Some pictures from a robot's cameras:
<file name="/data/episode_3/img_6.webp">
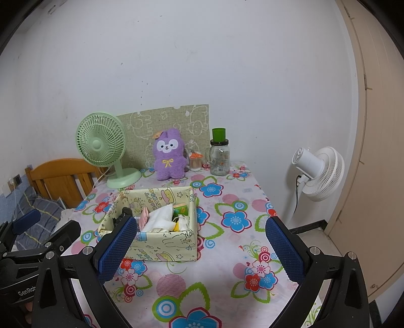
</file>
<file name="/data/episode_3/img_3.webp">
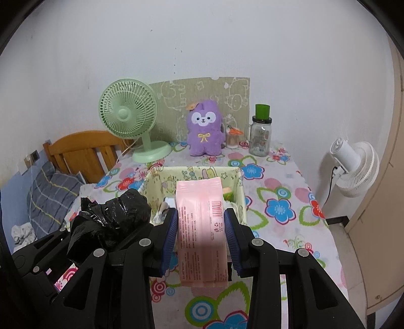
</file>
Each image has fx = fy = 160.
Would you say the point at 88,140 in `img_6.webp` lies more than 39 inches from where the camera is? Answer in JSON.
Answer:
{"value": false}
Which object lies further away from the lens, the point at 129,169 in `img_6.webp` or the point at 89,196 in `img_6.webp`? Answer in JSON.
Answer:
{"value": "point at 129,169 in `img_6.webp`"}
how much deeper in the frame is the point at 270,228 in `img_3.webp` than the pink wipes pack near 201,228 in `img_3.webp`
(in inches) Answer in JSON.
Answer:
{"value_in": 7.2}
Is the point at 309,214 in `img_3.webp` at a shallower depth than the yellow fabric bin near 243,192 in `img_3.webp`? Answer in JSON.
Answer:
{"value": false}
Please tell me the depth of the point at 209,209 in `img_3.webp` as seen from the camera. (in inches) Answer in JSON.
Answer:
{"value_in": 4.7}
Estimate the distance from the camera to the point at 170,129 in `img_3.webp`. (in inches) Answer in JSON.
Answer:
{"value_in": 26.9}
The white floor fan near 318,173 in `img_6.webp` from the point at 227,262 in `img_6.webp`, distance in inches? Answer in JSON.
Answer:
{"value_in": 24.2}
